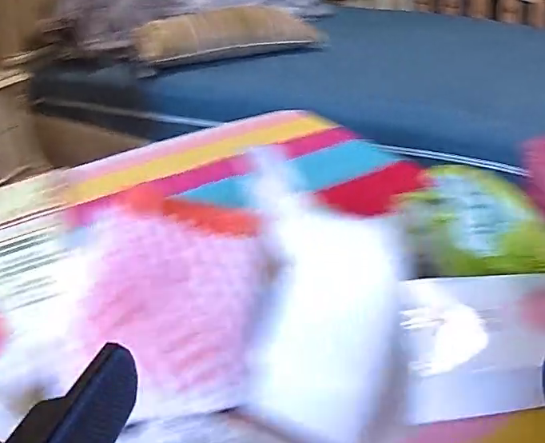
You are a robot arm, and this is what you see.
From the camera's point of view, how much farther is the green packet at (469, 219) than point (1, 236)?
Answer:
0.050 m
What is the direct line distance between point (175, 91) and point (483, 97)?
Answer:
0.770 m
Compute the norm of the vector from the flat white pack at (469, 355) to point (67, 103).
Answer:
1.697 m
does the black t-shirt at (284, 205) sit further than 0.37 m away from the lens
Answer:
no black t-shirt in this image
